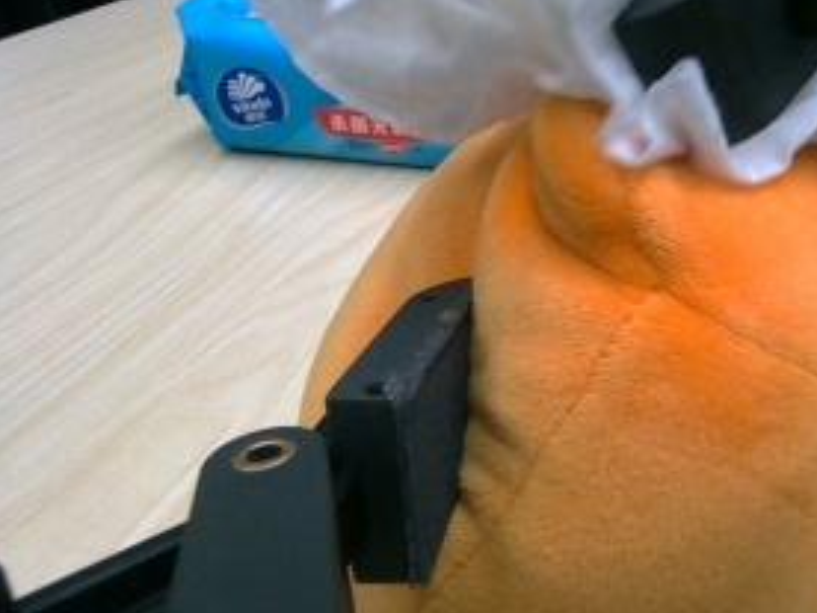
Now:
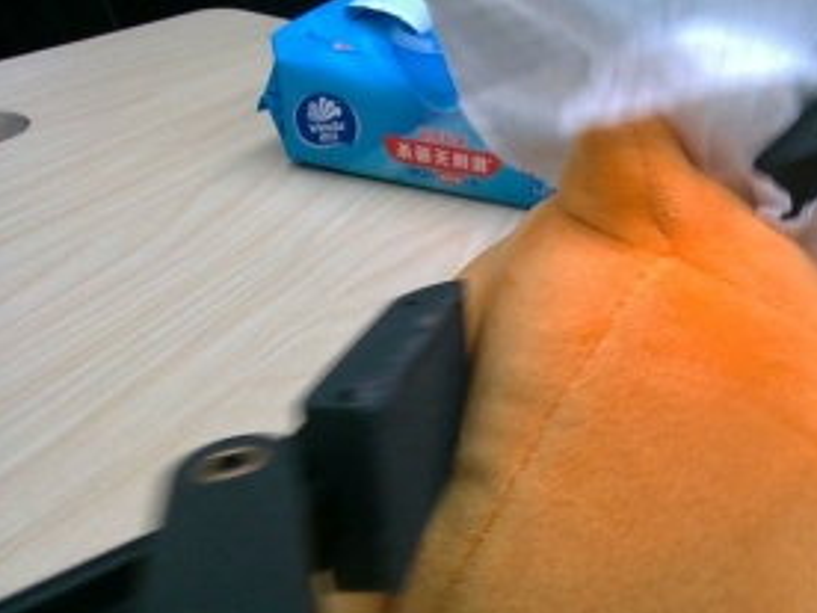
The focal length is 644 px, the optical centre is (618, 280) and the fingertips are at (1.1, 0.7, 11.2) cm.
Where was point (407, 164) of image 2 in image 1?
[343, 137]
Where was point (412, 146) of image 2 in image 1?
[347, 117]
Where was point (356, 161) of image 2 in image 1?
[290, 140]
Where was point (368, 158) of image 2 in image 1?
[301, 135]
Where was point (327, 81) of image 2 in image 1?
[243, 54]
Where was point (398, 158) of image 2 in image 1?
[333, 131]
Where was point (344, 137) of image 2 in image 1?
[272, 115]
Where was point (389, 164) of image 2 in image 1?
[325, 139]
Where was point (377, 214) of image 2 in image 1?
[317, 195]
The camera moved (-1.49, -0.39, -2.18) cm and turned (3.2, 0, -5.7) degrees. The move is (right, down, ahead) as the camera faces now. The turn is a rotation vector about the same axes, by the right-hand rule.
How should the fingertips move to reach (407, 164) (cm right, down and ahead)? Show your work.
Match in image 1: (343, 137)
Lens distortion: small
With the camera's turn undone = (343, 137) rotated by (-3.2, 0, 5.7) degrees = (360, 148)
Parallax in x = 360 - 407 = -47 px
Pixels from centre = 360 - 618 = -258 px
Depth = (focal length × move right - pixels from centre × move ahead) / parallax = (644 × (-1.49) - (-258) × (-2.18)) / (-47) = (-959.56 - 562.44) / (-47) = -1522 / (-47) = 32.4 cm
Right of the camera = (x - centre x) × depth / focal length = (407 - 618) × 32.4 / 644 = -10.6 cm
Down from the camera = (y - centre y) × depth / focal length = (164 - 280) × 32.4 / 644 = -5.8 cm
From the fingertips = (right, down, depth) - fingertips = (-10.6, -5.8, 32.4) - (1.1, 0.7, 11.2) = (-11.7, -6.5, 21.2) cm
Between the fingers? no
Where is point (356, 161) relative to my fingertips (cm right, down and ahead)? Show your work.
Match in image 1: (290, 140)
Lens distortion: small
With the camera's turn undone = (290, 140) rotated by (-3.2, 0, 5.7) degrees = (307, 146)
Parallax in x = 307 - 356 = -49 px
Pixels from centre = 307 - 618 = -311 px
Depth = (focal length × move right - pixels from centre × move ahead) / parallax = (644 × (-1.49) - (-311) × (-2.18)) / (-49) = (-959.56 - 677.98) / (-49) = -1637.54 / (-49) = 33.4 cm
Right of the camera = (x - centre x) × depth / focal length = (356 - 618) × 33.4 / 644 = -13.6 cm
Down from the camera = (y - centre y) × depth / focal length = (161 - 280) × 33.4 / 644 = -6.2 cm
From the fingertips = (right, down, depth) - fingertips = (-13.6, -6.2, 33.4) - (1.1, 0.7, 11.2) = (-14.7, -6.9, 22.2) cm
Between the fingers? no
